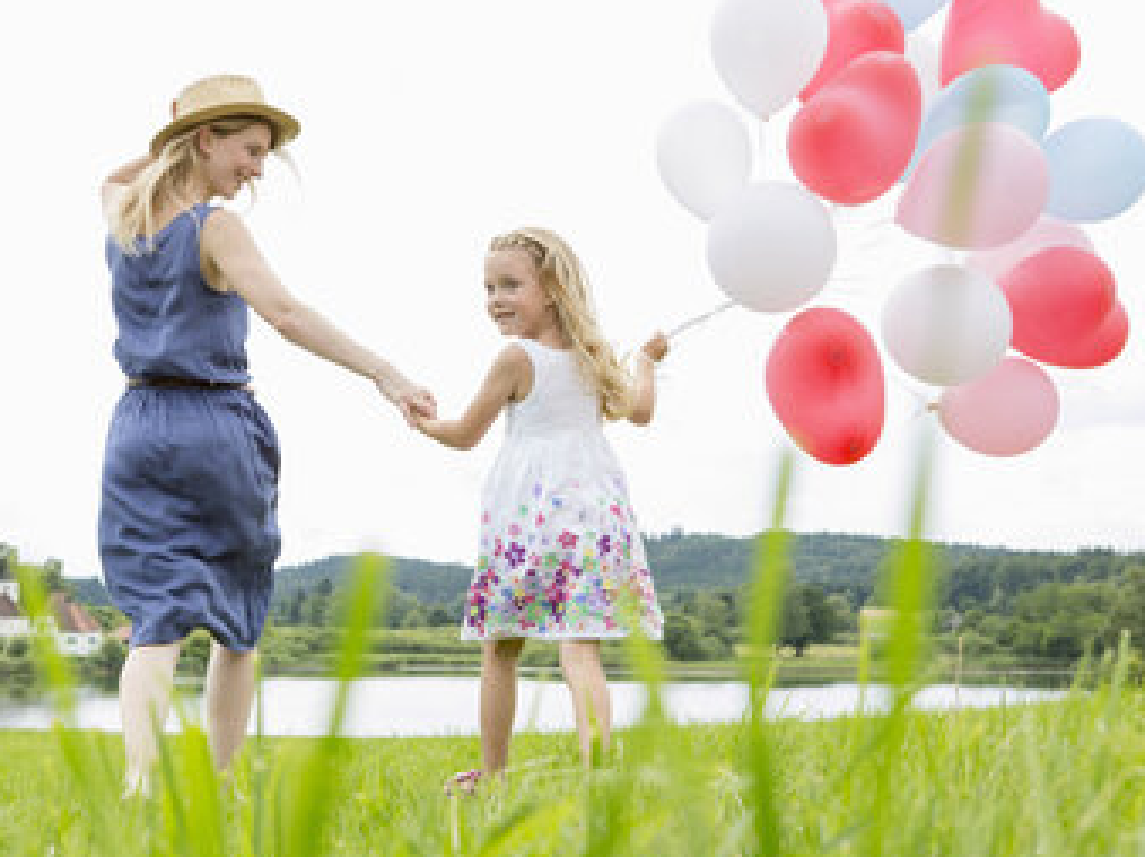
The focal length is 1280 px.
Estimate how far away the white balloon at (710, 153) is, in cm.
368.0
